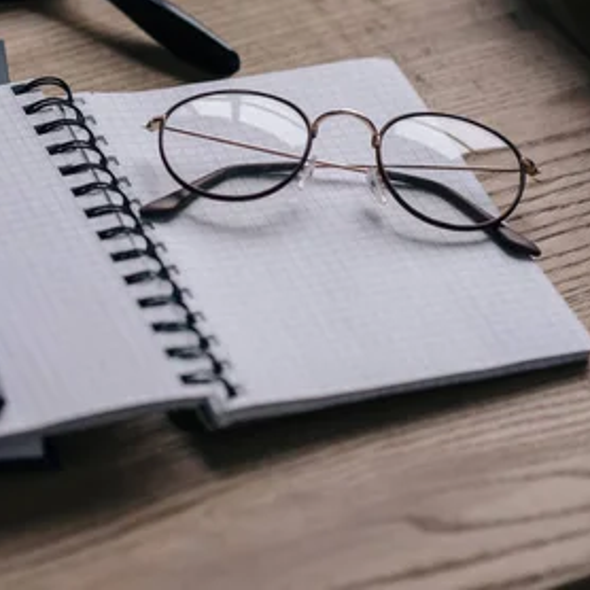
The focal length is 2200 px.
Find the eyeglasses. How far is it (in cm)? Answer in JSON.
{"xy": [400, 170], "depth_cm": 78.2}
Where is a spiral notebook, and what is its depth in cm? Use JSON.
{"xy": [77, 276], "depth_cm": 72.3}
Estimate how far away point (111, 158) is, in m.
0.773
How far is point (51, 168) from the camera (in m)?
0.760
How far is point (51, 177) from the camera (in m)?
0.757
